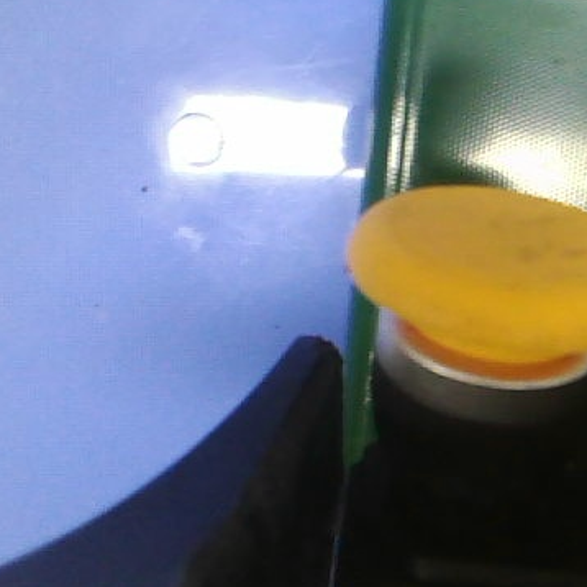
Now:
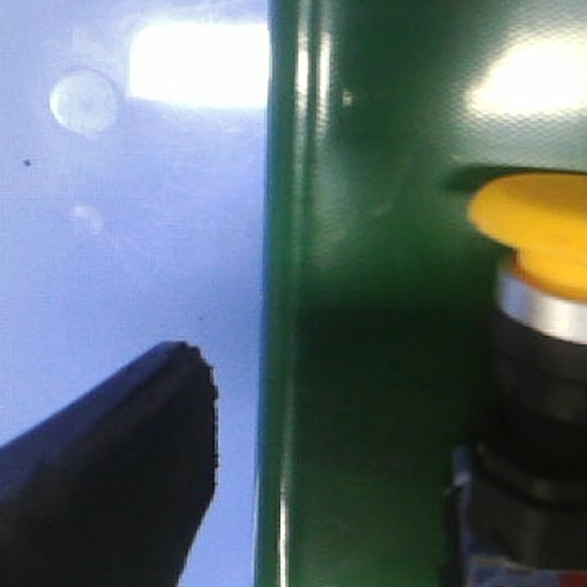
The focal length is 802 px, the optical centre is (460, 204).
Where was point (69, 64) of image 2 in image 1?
[187, 108]
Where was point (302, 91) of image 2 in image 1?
[398, 129]
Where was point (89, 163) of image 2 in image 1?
[195, 190]
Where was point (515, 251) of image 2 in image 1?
moved
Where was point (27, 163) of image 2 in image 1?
[144, 189]
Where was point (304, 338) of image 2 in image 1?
hidden
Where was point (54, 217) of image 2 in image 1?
[162, 234]
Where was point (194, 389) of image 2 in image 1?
on the gripper
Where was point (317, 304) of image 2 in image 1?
hidden
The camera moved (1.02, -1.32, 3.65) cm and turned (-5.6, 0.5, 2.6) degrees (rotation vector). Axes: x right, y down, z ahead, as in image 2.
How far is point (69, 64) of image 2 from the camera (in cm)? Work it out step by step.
In image 1: (187, 108)
Lens distortion: small
With the camera's turn undone = (187, 108) rotated by (5.6, -0.5, -2.6) degrees = (169, 40)
Parallax in x = 169 − 69 = 100 px
Pixels from centre = 169 − 460 = -291 px
Depth = (focal length × move right − pixels from centre × move ahead) ÷ parallax = (802 × 1.02 − (-291) × 3.65) ÷ 100 = (818.04 − (-1062.15)) ÷ 100 = 1880.19 ÷ 100 = 18.8 cm
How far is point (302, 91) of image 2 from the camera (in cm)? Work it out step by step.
In image 1: (398, 129)
Lens distortion: small
With the camera's turn undone = (398, 129) rotated by (5.6, -0.5, -2.6) degrees = (385, 52)
Parallax in x = 385 − 302 = 83 px
Pixels from centre = 385 − 460 = -75 px
Depth = (focal length × move right − pixels from centre × move ahead) ÷ parallax = (802 × 1.02 − (-75) × 3.65) ÷ 83 = (818.04 − (-273.75)) ÷ 83 = 1091.79 ÷ 83 = 13.2 cm
